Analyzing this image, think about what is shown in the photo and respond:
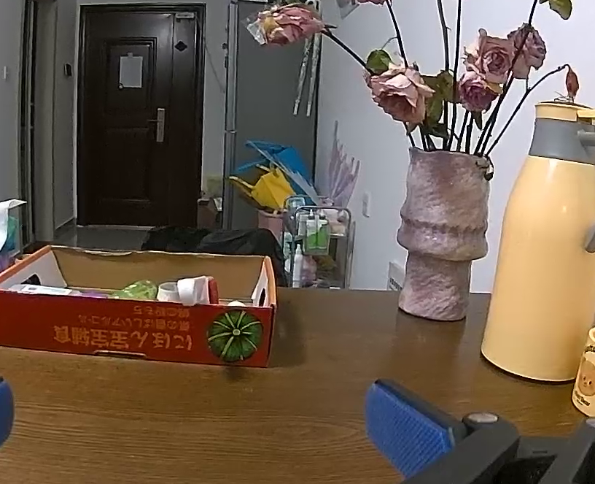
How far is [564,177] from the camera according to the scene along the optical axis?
0.560 meters

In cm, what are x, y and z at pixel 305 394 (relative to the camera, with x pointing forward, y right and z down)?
(53.1, 1.1, 15.2)

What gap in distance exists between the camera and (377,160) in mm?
2060

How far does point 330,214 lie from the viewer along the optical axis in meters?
2.350

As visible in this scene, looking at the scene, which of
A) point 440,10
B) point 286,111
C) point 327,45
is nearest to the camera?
point 440,10

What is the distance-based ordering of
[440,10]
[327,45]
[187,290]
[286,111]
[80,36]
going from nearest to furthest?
[187,290]
[440,10]
[327,45]
[286,111]
[80,36]

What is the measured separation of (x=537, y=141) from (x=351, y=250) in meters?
1.791

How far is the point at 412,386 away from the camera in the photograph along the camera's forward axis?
0.566 meters

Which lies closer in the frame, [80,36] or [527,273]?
[527,273]

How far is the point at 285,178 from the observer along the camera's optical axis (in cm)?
294.3

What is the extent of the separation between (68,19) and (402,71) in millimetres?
4578

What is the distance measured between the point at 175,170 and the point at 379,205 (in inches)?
130.72

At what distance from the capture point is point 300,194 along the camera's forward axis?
9.149 feet

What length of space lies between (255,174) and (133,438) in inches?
107.83

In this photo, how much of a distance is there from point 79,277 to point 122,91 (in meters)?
4.403

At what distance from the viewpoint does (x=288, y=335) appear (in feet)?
2.243

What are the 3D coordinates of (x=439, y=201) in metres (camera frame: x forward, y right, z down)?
(0.743, 0.200, -0.056)

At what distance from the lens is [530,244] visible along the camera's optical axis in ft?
1.907

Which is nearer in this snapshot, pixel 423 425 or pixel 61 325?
pixel 423 425

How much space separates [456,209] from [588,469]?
684 millimetres

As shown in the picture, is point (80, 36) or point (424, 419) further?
point (80, 36)

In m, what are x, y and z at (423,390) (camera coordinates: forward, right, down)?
(0.555, 0.138, 0.155)

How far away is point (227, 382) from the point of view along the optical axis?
539 mm
